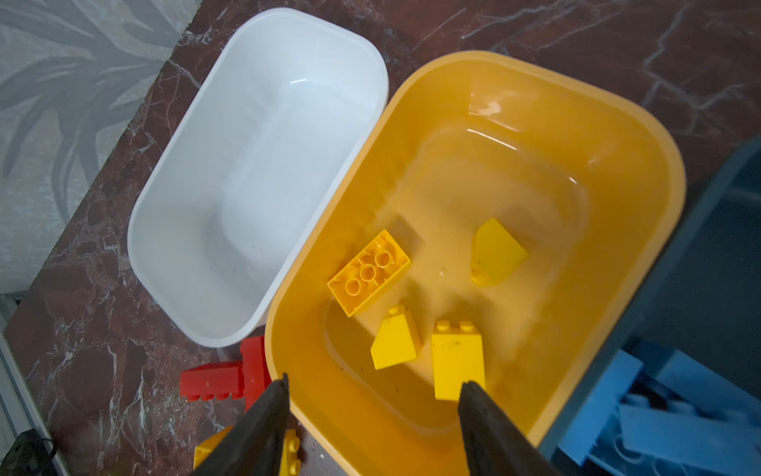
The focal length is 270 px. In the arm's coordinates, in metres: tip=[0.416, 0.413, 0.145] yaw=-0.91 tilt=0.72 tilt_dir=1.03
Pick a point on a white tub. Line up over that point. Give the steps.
White tub: at (283, 113)
Spot straight below the gripper: (409, 345)
Offset right in the image ≈ -0.130 m
Offset up in the image ≈ 0.210 m
Image right, in the arm's axes = (cos(yaw), sin(yaw)) = (cos(-0.91), sin(-0.91)) = (0.614, -0.790)
Image up, in the arm's axes = (-sin(yaw), cos(yaw)) = (0.790, 0.614)
Move = offset right × image right + offset up × image up = -0.130 × (0.614, -0.790) + 0.210 × (0.790, 0.614) = (0.086, 0.232) m
Target = tip + move = (0.416, 0.413) + (0.086, 0.232) = (0.502, 0.645) m
Length of the move = √(0.086² + 0.232²) = 0.247 m
Lined up before the move (within 0.02 m)? 0.247 ≥ 0.02, so no
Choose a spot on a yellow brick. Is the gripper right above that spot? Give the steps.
Yellow brick: at (456, 342)
Spot straight below the gripper: (409, 345)
Offset right in the image ≈ 0.030 m
Offset up in the image ≈ 0.003 m
Image right, in the arm's axes = (cos(yaw), sin(yaw)) = (cos(-0.91), sin(-0.91)) = (0.614, -0.790)
Image up, in the arm's axes = (-sin(yaw), cos(yaw)) = (0.790, 0.614)
Move = offset right × image right + offset up × image up = 0.030 × (0.614, -0.790) + 0.003 × (0.790, 0.614) = (0.021, -0.022) m
Target = tip + move = (0.416, 0.413) + (0.021, -0.022) = (0.437, 0.391) m
Length of the move = √(0.021² + (-0.022)²) = 0.030 m
Lined up (within 0.02 m)? 0.030 ≥ 0.02, so no
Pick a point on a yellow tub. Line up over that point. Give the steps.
Yellow tub: at (495, 137)
Spot straight below the gripper: (409, 345)
Offset right in the image ≈ 0.070 m
Offset up in the image ≈ 0.147 m
Image right, in the arm's axes = (cos(yaw), sin(yaw)) = (cos(-0.91), sin(-0.91)) = (0.614, -0.790)
Image up, in the arm's axes = (-sin(yaw), cos(yaw)) = (0.790, 0.614)
Move = offset right × image right + offset up × image up = 0.070 × (0.614, -0.790) + 0.147 × (0.790, 0.614) = (0.159, 0.035) m
Target = tip + move = (0.416, 0.413) + (0.159, 0.035) = (0.575, 0.448) m
Length of the move = √(0.159² + 0.035²) = 0.163 m
Lined up before the move (within 0.02 m)? 0.163 ≥ 0.02, so no
